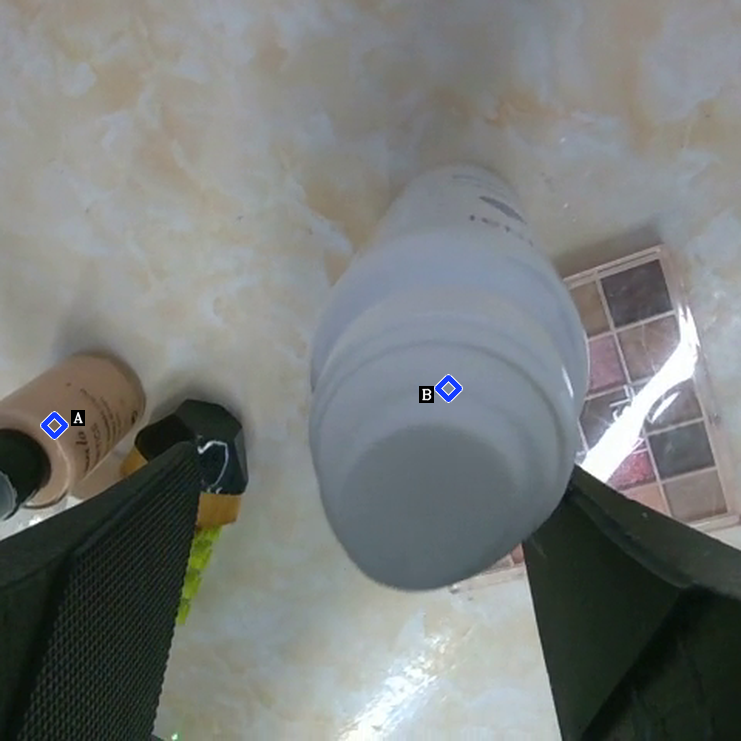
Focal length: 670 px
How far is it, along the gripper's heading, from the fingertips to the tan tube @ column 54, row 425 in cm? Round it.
4 centimetres.
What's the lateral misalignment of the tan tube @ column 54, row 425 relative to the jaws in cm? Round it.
Left: 9 centimetres.
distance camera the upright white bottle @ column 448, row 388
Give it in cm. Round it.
7 centimetres.
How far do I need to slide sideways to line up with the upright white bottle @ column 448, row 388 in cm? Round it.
Right: 1 centimetre.
